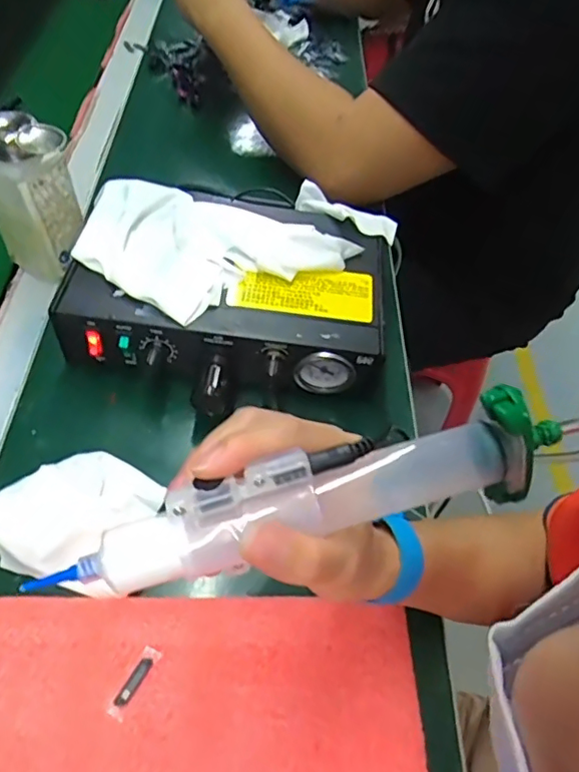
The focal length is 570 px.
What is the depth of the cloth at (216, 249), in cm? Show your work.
Edges: (95, 203), (342, 270)
Physical size ≈ 19.6 cm
Size in pixels = √((342 - 95)² + (270 - 203)²) = 256 px
Depth = focal length × physical size / size in pixels = 570 × 19.6 / 256 = 43.6 cm
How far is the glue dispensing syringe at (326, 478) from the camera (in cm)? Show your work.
Edges: (27, 590), (561, 424)
Physical size ≈ 21.3 cm
Size in pixels = √((561 - 27)² + (590 - 424)²) = 559 px
Depth = focal length × physical size / size in pixels = 570 × 21.3 / 559 = 21.7 cm
